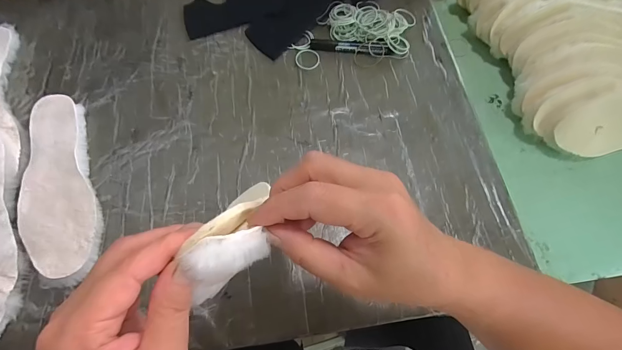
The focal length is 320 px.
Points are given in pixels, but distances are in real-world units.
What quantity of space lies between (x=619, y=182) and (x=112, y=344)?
2.307 feet

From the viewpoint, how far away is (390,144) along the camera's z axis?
1.572 feet

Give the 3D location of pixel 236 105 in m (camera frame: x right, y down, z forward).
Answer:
(-0.120, -0.112, 0.514)

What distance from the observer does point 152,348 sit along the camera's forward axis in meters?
0.160

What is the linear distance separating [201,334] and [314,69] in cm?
42.1

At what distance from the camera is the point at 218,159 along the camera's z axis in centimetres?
47.9

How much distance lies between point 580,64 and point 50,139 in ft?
2.660

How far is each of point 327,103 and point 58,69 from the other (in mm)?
465

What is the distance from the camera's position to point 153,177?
469mm

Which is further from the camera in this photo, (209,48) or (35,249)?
(209,48)

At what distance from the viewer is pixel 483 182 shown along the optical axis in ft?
1.461

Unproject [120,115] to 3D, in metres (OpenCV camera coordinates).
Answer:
(-0.306, -0.096, 0.511)

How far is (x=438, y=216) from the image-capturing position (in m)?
0.432

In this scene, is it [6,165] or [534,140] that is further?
[534,140]

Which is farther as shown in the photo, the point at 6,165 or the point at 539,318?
the point at 6,165

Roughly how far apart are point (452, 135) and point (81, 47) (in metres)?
0.647

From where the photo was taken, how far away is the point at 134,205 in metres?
0.453

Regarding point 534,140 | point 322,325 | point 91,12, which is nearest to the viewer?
point 322,325

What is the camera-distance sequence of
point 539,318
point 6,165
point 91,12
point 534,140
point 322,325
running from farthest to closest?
point 91,12 → point 534,140 → point 6,165 → point 322,325 → point 539,318

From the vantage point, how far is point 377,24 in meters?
0.542

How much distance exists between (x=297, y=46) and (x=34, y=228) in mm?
470

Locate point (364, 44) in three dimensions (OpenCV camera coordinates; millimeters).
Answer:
(89, -218, 533)

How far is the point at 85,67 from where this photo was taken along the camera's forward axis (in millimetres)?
548
